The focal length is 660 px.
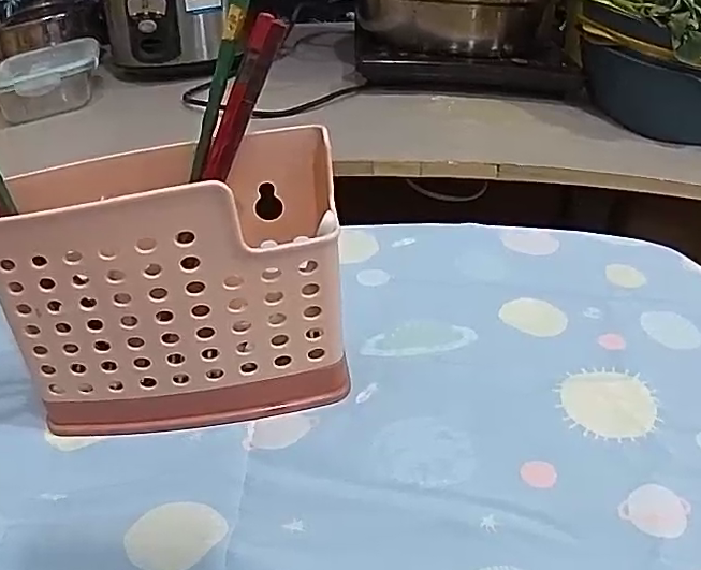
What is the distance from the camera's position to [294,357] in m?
0.362

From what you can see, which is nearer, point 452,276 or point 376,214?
point 452,276

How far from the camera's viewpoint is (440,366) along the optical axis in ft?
1.321

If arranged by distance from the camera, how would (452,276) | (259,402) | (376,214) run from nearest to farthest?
(259,402)
(452,276)
(376,214)

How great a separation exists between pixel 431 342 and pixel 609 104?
475mm

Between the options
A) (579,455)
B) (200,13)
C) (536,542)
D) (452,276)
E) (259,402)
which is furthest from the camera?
(200,13)

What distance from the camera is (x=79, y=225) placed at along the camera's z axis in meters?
0.294

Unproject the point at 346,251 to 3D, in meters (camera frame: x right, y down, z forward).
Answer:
(-0.003, -0.026, 0.521)

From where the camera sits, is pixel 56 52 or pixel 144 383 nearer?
pixel 144 383

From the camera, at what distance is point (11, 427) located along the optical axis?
1.215 ft

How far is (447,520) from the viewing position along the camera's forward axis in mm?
303

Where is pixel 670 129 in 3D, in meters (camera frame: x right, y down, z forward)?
(0.360, -0.191, 0.681)

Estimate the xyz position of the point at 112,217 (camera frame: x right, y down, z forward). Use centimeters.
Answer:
(-10.9, -3.4, 29.5)

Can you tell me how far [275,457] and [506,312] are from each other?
19.6 cm

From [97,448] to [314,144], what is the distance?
0.687 ft

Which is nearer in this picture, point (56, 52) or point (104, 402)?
point (104, 402)

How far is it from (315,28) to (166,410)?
2.979 feet

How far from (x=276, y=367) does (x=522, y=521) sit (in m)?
0.154

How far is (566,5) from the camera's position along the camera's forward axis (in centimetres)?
79.9

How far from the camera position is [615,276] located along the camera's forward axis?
1.621 ft

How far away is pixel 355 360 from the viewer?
410 mm

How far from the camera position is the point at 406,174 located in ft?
1.994

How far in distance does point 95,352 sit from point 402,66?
0.555 metres
